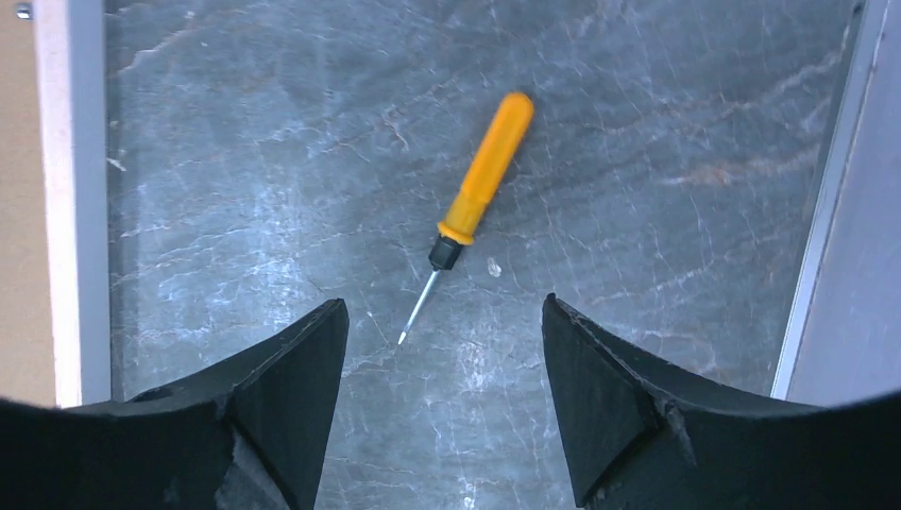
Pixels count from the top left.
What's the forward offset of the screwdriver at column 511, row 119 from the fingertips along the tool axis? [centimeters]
10.3 centimeters

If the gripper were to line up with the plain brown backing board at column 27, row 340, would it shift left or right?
Left

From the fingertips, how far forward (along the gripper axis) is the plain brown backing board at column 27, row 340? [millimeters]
44 millimeters

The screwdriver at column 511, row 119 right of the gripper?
Yes

